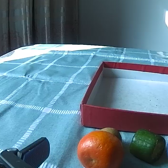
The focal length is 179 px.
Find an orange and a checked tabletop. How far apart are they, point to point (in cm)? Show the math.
Orange: pixel (100, 156), depth ≈ 14.9 cm
Checked tabletop: pixel (6, 97), depth ≈ 28.7 cm
Difference in the image plane ≈ 18.5 cm
Depth difference = 28.7 - 14.9 = 13.8 cm
Straight-line distance = sqrt(difference in the image plane^2 + depth difference^2) = sqrt(18.5^2 + 13.8^2) = 23.1 cm
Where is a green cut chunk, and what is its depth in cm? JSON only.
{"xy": [147, 145], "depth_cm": 17.4}
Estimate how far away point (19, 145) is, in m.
0.187
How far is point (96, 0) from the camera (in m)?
1.180
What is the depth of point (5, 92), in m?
0.301
